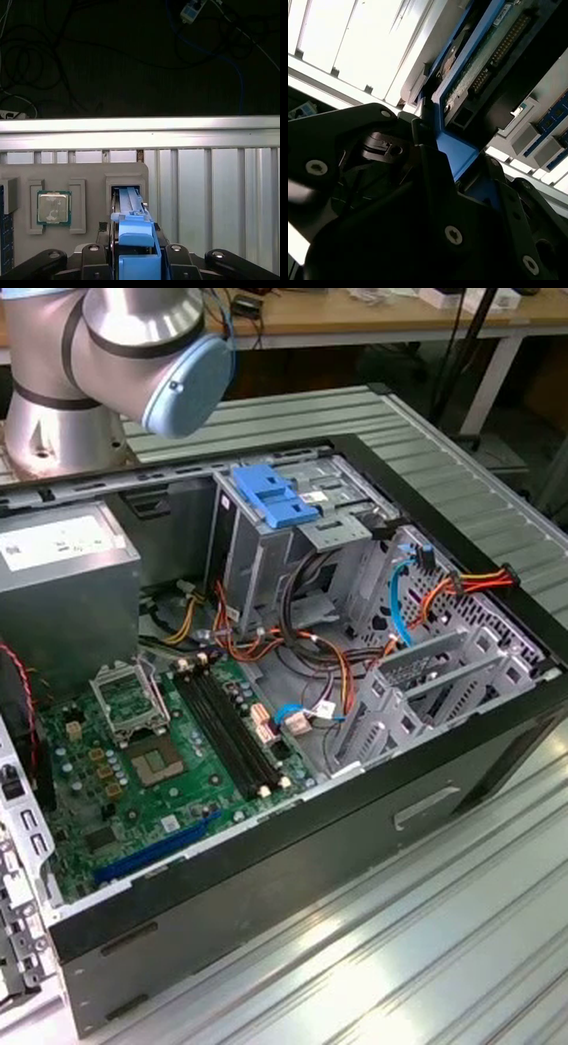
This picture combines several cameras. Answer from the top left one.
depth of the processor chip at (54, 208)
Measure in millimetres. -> Approx. 248mm
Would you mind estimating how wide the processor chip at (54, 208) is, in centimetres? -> Approx. 3.7cm
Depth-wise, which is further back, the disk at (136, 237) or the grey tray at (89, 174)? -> The grey tray
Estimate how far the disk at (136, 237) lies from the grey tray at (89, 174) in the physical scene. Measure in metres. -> Approx. 0.149m
